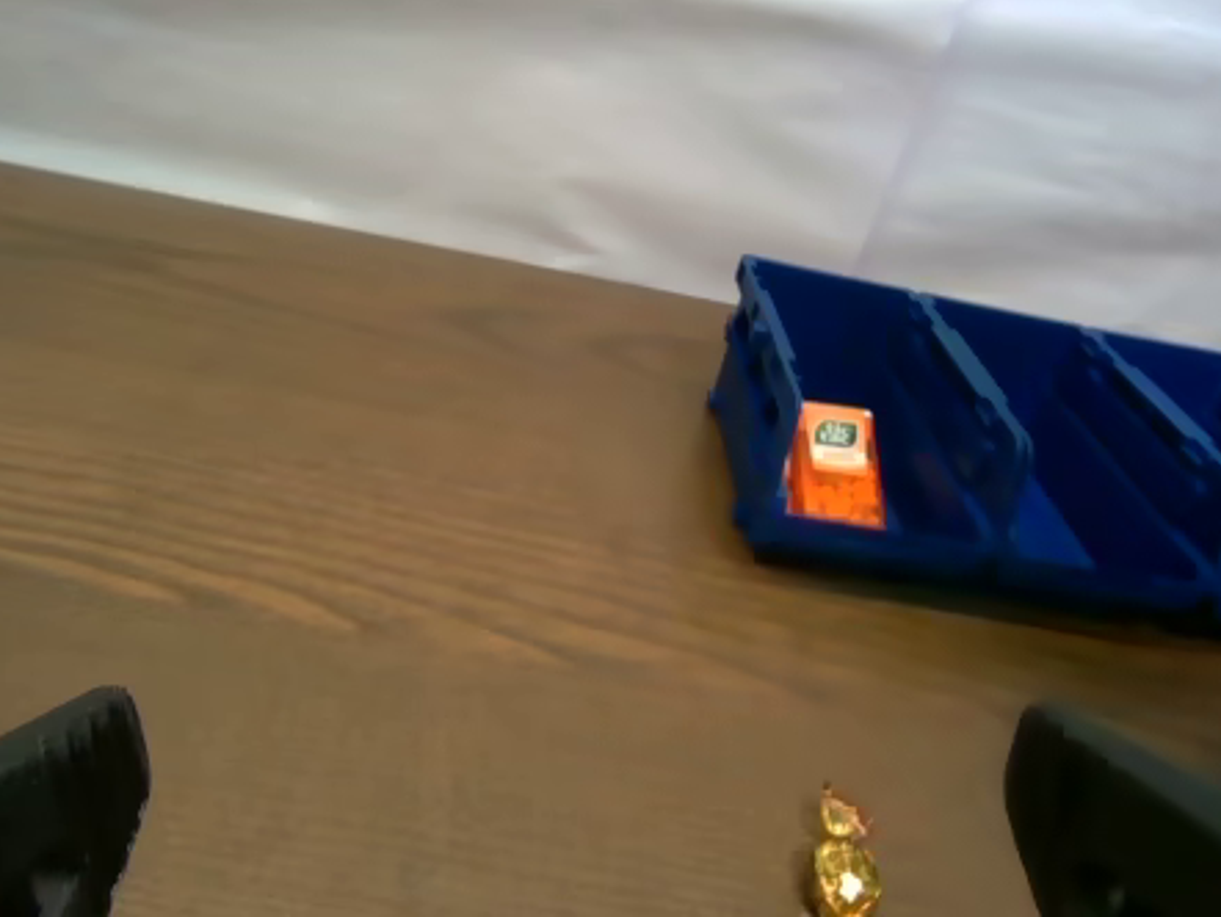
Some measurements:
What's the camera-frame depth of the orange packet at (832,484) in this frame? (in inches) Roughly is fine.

It's about 15 in away.

